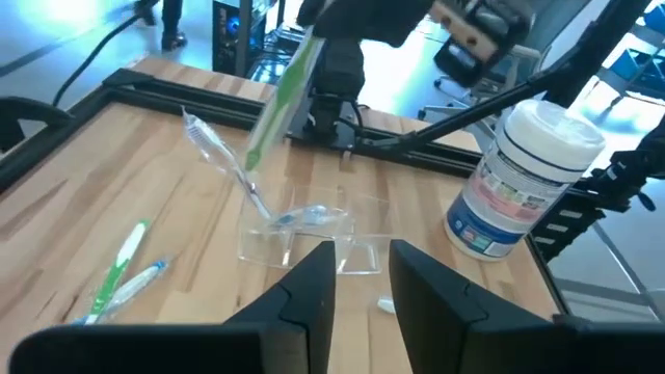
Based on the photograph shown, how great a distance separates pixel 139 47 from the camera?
2.455 meters

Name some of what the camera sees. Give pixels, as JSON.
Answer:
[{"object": "clear cup", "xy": [296, 234]}]

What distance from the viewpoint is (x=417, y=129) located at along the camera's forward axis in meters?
0.733

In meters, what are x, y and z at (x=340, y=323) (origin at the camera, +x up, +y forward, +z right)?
(-0.148, 0.373, 0.006)

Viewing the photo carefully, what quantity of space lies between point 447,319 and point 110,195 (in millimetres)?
474

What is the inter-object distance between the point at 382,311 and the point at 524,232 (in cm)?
22.2

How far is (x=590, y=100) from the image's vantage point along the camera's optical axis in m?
3.748

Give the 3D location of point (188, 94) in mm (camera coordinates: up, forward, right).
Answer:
(174, 607, -265)

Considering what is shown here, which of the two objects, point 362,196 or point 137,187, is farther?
point 362,196

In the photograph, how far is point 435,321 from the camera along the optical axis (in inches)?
2.76

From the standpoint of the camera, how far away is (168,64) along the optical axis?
690 millimetres

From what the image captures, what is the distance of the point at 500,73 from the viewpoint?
212.8 centimetres

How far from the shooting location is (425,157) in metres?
0.634

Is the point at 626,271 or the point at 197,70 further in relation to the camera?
the point at 626,271

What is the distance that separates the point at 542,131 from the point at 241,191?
387 mm

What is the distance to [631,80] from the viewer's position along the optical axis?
343.3 cm

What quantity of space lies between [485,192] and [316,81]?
30.1 centimetres

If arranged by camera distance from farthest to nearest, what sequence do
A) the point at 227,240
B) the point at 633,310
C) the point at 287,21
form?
the point at 287,21 → the point at 633,310 → the point at 227,240
